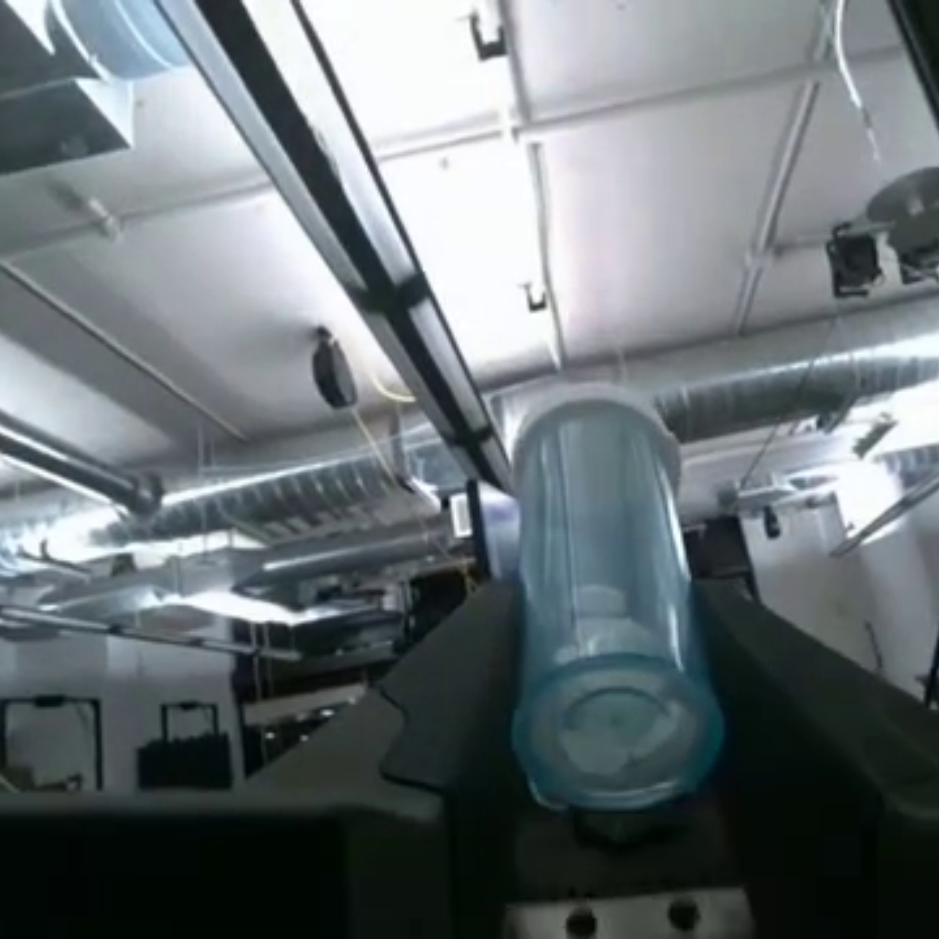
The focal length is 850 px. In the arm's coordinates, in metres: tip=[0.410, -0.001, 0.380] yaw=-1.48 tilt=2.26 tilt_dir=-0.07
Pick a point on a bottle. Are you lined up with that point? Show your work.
Bottle: at (598, 598)
Spot straight below the gripper: (611, 624)
Offset right in the image ≈ -0.003 m
Offset up in the image ≈ -0.017 m, after correcting for the viewing angle (in raw pixels, the point is above the landing spot)
Image right, in the arm's axes = (cos(yaw), sin(yaw)) = (cos(-1.48), sin(-1.48)) = (0.091, -0.996)
Image up, in the arm's axes = (-sin(yaw), cos(yaw)) = (0.996, 0.091)
Move = offset right * image right + offset up * image up = -0.003 * (0.091, -0.996) + (-0.017) * (0.996, 0.091) = (-0.017, 0.001) m
Goal = tip + move = (0.410, -0.001) + (-0.017, 0.001) = (0.393, 0.000) m
Length of the move = sqrt((-0.017)^2 + 0.001^2) = 0.017 m
Lined up (within 0.02 m)? 0.017 < 0.02, so yes
